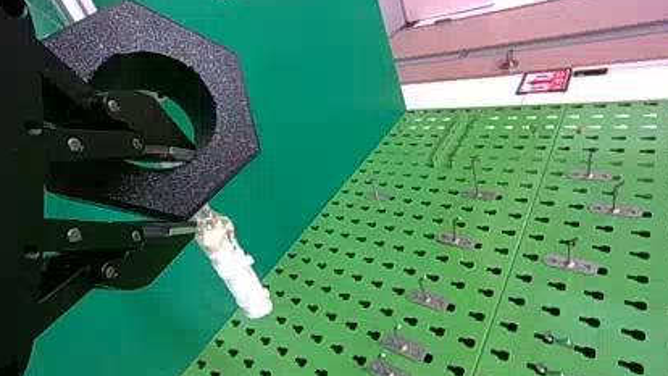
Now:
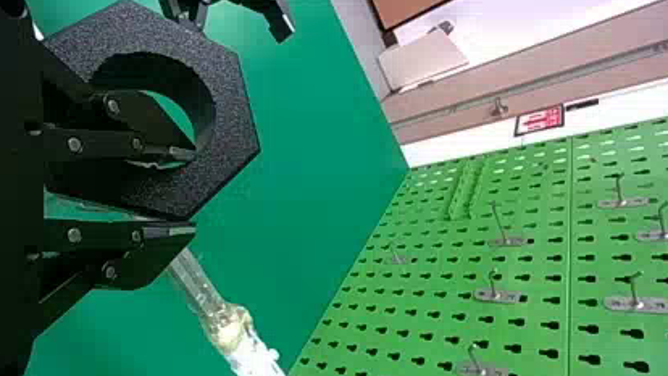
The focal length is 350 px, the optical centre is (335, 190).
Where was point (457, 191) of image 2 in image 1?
[445, 140]
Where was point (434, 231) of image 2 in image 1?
[416, 175]
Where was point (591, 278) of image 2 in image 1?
[540, 237]
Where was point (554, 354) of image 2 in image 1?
[490, 293]
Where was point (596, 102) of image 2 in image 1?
[604, 72]
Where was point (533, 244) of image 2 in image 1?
[500, 200]
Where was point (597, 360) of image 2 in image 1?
[522, 302]
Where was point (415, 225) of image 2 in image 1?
[399, 166]
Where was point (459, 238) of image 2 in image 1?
[436, 184]
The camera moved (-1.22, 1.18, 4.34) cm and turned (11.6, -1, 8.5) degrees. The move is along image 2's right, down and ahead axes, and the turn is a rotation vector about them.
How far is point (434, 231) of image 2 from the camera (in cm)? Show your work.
In image 1: (416, 175)
Lens distortion: small
Without the rotation = (416, 175) rotated by (-11.6, 1, -8.5) degrees = (425, 234)
Disparity in x = 425 − 434 = -9 px, too small to triangulate
Estimated depth ≈ 88.8 cm
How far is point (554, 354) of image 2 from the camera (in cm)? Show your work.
In image 1: (490, 293)
Lens distortion: small
Without the rotation = (490, 293) rotated by (-11.6, 1, -8.5) degrees = (530, 349)
Disparity in x = 530 − 554 = -24 px
Pixels from centre = 530 − 335 = 195 px
Depth = (focal length × move right − pixels from centre × move ahead) / disparity = (350 × (-1.22) − 195 × 4.34) / (-24) = (-427 − 846.3) / (-24) = -1273.3 / (-24) = 53.1 cm
